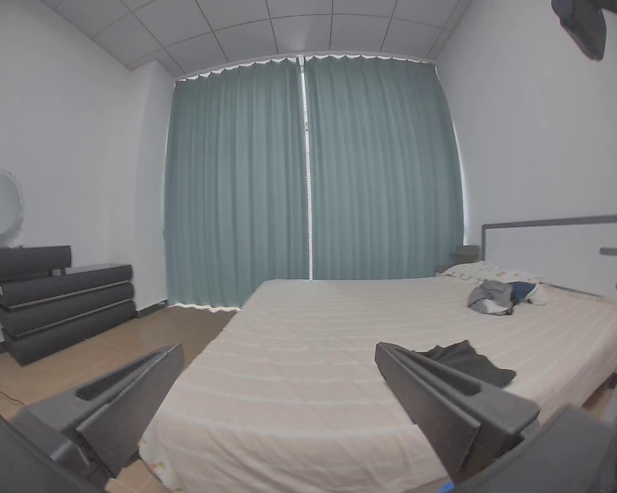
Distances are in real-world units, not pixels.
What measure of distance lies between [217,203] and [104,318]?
1539mm

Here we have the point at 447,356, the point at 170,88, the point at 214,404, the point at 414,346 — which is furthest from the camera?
the point at 170,88

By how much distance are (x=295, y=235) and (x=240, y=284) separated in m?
0.763

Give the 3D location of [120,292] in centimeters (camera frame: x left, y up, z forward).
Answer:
(167.0, -42.3, 139.5)

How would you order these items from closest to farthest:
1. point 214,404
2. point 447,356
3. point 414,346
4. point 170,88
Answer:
point 214,404 → point 447,356 → point 414,346 → point 170,88

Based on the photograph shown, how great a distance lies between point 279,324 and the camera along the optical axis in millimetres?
777

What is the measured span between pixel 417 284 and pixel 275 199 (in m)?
1.468

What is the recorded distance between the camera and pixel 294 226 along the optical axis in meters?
2.033

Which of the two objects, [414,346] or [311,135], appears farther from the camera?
[311,135]

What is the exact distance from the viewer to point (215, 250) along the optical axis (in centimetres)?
205.6

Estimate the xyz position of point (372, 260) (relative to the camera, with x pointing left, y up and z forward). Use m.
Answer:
(-0.634, -0.134, 2.046)

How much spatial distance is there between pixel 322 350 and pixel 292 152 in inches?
74.53

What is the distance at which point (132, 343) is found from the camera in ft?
3.684

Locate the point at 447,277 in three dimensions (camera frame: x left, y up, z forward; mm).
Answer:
(-1233, -264, 1687)

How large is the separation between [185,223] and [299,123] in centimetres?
163.0

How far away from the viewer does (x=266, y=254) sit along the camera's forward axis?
2.050m

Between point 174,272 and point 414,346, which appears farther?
point 174,272

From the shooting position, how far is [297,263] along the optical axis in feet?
6.725

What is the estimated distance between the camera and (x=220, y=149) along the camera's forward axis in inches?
79.04

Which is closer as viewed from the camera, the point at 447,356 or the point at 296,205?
the point at 447,356

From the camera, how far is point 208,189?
2.025 metres

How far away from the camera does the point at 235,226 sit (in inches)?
80.40

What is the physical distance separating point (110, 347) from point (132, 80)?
9.339 ft
